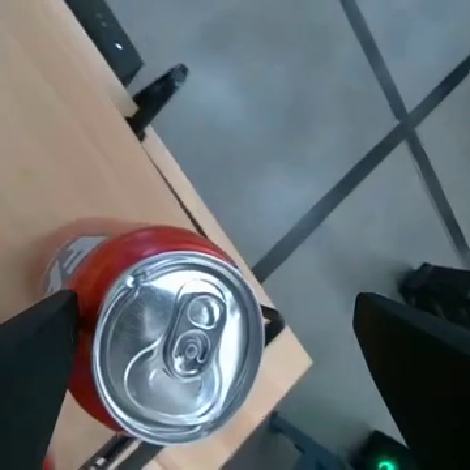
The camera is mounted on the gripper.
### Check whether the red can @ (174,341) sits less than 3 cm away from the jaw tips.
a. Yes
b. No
a

